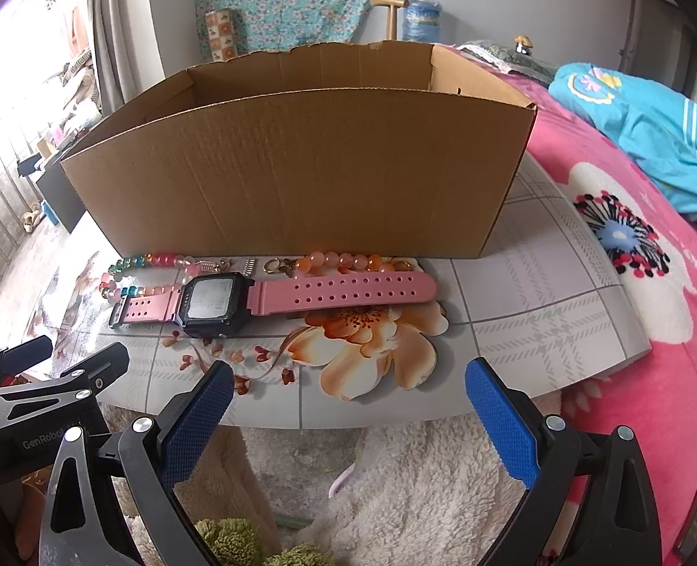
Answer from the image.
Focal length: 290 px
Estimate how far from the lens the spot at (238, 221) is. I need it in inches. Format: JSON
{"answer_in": 6.7}
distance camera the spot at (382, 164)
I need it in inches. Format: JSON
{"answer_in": 5.2}
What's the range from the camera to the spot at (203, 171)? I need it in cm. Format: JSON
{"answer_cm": 13.6}
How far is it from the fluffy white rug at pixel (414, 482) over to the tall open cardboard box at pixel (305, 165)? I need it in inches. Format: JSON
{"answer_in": 7.8}
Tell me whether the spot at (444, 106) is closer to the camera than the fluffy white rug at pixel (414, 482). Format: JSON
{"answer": true}
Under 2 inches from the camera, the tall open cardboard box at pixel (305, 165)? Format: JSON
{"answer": false}
